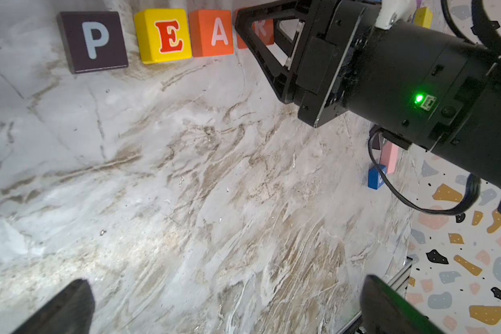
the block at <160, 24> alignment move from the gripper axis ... Left 41 mm and up 72 mm.
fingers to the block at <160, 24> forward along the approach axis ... 114 mm.
